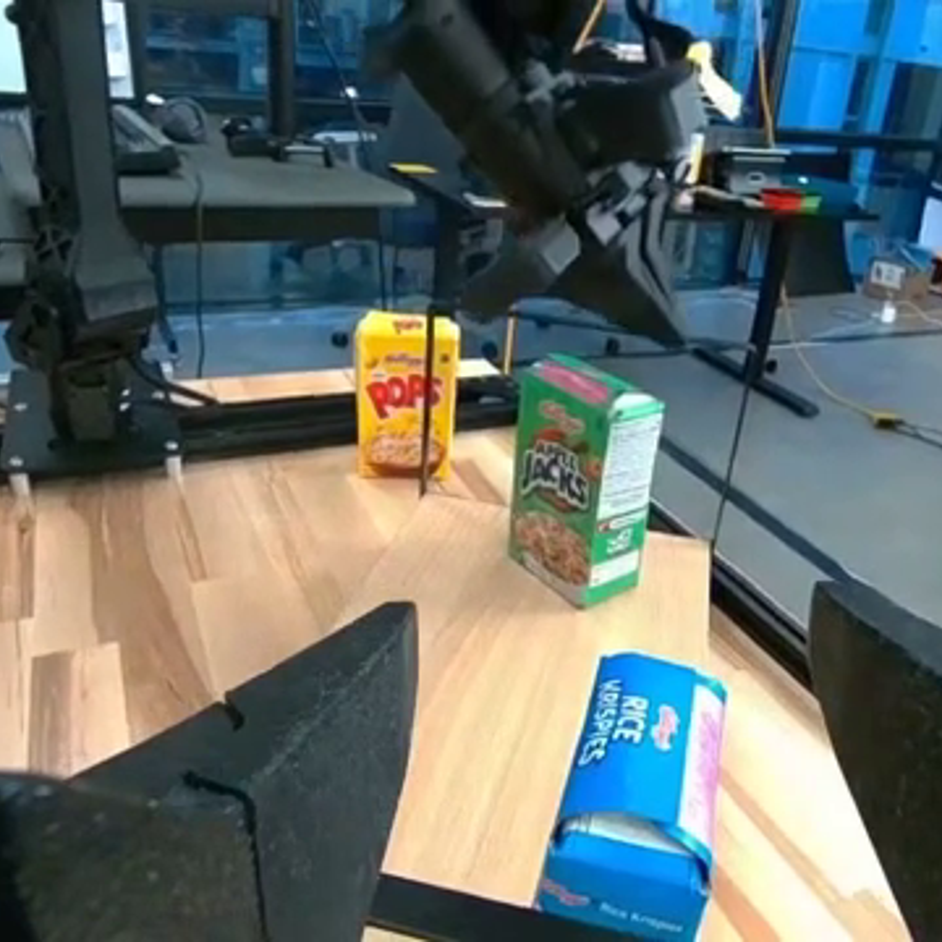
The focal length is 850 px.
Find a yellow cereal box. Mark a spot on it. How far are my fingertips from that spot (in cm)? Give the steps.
Where the fingertips would meet: at (620, 616), depth ≈ 10.9 cm
Yellow cereal box: at (393, 396), depth ≈ 67.5 cm
Ahead = object depth − fingertip depth = 67.5 − 10.9 = 56.6 cm
Right of the fingertips ≈ -12.5 cm
Down from the fingertips ≈ -7.8 cm
Total distance = √(ahead² + right² + down²) = √(56.6² + (-12.5)² + (-7.8)²) = 58.5 cm
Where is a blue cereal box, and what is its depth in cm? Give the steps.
Location: (631, 859)
Edge pixels: (568, 776), (712, 814)
Span in pixels = √((712 − 568)² + (814 − 776)²) = 149 px
Actual span ≈ 3.4 cm
Distance = focal length × actual span / span in pixels = 850 × 3.4 / 149 = 19.4 cm
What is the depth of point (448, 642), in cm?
44.5
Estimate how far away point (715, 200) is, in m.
2.812
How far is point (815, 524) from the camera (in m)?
2.590
